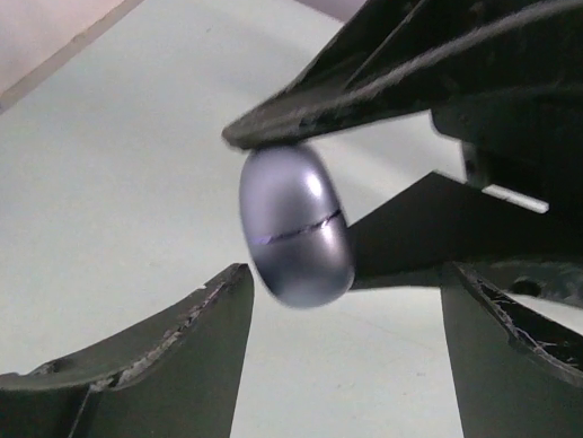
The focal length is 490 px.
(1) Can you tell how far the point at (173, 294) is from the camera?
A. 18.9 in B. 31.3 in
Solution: A.
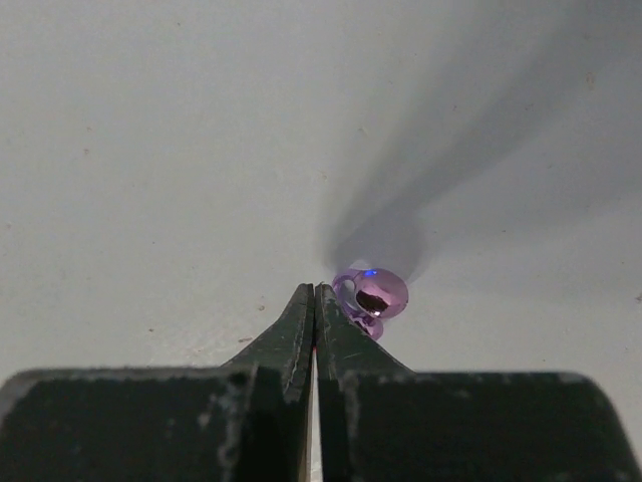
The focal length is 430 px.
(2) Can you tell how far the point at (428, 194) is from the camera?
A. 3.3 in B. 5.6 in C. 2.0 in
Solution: B.
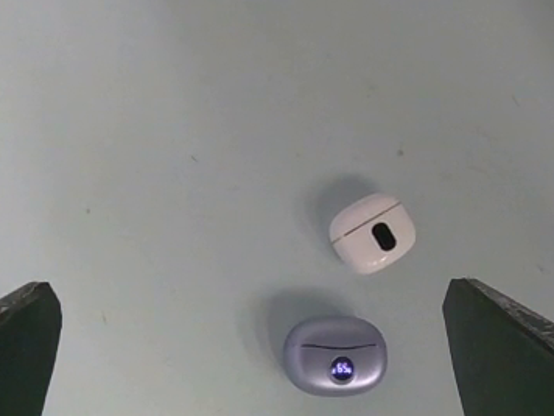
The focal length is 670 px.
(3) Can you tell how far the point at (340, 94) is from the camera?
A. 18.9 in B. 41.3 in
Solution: A.
